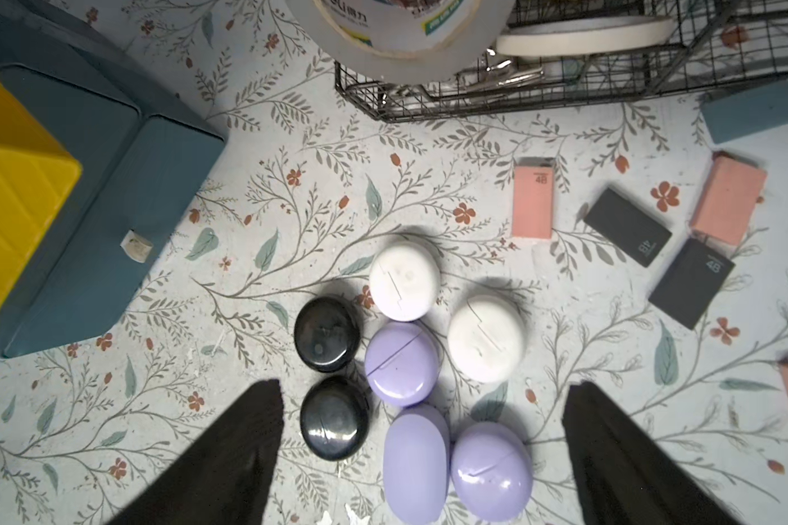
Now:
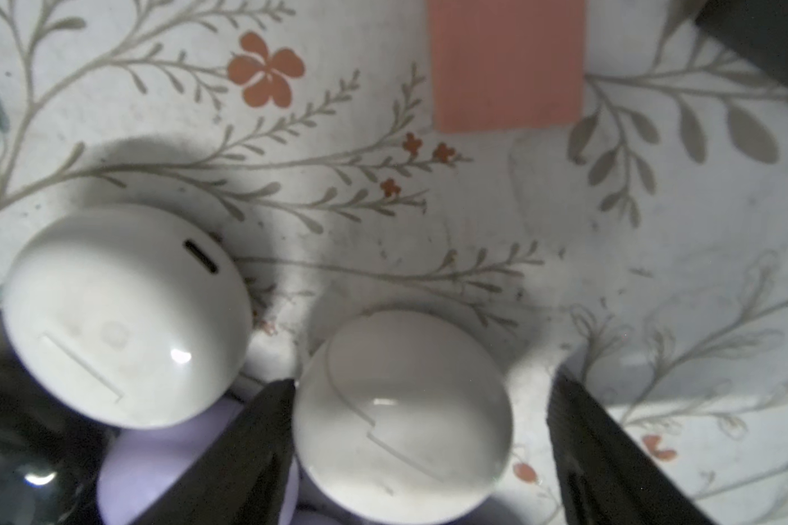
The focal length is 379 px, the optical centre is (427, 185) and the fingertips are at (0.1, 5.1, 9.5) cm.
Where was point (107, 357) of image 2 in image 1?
[403, 283]
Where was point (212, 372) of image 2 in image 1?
[429, 301]
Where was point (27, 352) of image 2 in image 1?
[375, 279]
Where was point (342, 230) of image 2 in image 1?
[475, 266]
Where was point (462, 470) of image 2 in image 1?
[509, 349]
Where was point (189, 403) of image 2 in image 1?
[419, 310]
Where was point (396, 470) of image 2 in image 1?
[485, 344]
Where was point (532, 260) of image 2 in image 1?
[537, 287]
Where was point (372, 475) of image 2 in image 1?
[475, 345]
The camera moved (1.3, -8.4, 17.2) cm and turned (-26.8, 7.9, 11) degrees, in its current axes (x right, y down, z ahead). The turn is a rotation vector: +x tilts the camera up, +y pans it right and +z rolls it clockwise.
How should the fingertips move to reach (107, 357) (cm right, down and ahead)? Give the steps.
Same point in image 1: (403, 283)
Lens distortion: small
With the camera's turn undone = (403, 283) rotated by (26.8, -7.9, -11) degrees = (352, 111)
Parallax in y = 111 - 357 = -246 px
Pixels from centre = 111 - 185 = -74 px
Depth = (focal length * move down - pixels from centre * move ahead) / parallax = (379 * (-8.4) - (-74) * 17.2) / (-246) = (-3183.6 - (-1272.8)) / (-246) = -1910.8 / (-246) = 7.8 cm
Right of the camera ≈ -6.6 cm
Down from the camera ≈ 3.3 cm
Offset = (right, down, depth) - fingertips = (-6.6, 3.3, 7.8) - (0.1, 5.1, 9.5) = (-6.7, -1.8, -1.7) cm
Between the fingers? no
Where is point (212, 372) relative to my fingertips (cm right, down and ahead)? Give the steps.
Same point in image 1: (429, 301)
Lens distortion: small
With the camera's turn undone = (429, 301) rotated by (26.8, -7.9, -11) degrees = (381, 123)
Parallax in y = 123 - 372 = -249 px
Pixels from centre = 123 - 185 = -62 px
Depth = (focal length * move down - pixels from centre * move ahead) / parallax = (379 * (-8.4) - (-62) * 17.2) / (-249) = (-3183.6 - (-1066.4)) / (-249) = -2117.2 / (-249) = 8.5 cm
Right of the camera ≈ -4.8 cm
Down from the camera ≈ 3.9 cm
Offset = (right, down, depth) - fingertips = (-4.8, 3.9, 8.5) - (0.1, 5.1, 9.5) = (-4.9, -1.2, -1.0) cm
Between the fingers? maybe
